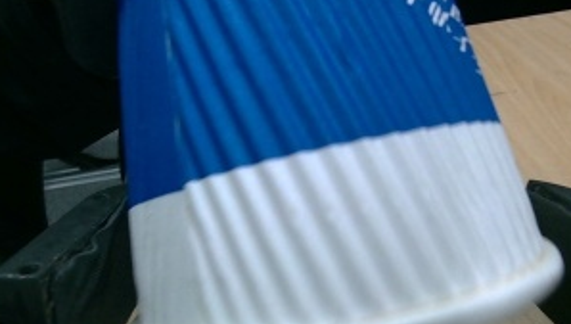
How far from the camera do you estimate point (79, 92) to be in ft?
0.842

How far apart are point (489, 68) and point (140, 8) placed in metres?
0.409

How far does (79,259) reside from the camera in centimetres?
6.3

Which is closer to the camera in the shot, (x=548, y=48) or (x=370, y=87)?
(x=370, y=87)

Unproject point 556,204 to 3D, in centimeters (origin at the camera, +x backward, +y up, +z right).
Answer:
(-7.3, -0.8, 4.9)

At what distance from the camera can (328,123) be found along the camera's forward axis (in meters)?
0.051

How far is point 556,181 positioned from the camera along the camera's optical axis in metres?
0.270

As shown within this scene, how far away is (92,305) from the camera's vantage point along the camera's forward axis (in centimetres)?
6.5

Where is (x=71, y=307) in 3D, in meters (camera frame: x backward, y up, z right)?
(-0.061, -0.022, -0.031)

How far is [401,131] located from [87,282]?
5.2 cm

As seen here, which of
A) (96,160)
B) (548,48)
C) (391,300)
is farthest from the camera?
(96,160)

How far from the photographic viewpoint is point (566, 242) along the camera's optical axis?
0.070 m

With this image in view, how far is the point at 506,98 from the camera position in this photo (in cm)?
35.3

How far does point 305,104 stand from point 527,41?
473 mm

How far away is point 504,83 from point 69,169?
132.3 cm

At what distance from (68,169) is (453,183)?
1.481 m

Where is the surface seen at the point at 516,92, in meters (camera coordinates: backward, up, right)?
(-0.358, 0.060, 0.202)

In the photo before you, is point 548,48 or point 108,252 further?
point 548,48

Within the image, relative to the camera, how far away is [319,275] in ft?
0.168

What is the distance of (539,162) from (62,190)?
1306mm

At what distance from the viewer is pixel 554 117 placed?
32.4 centimetres

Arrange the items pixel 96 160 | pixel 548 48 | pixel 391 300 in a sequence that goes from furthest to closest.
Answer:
pixel 96 160 > pixel 548 48 > pixel 391 300

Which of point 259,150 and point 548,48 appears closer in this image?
point 259,150
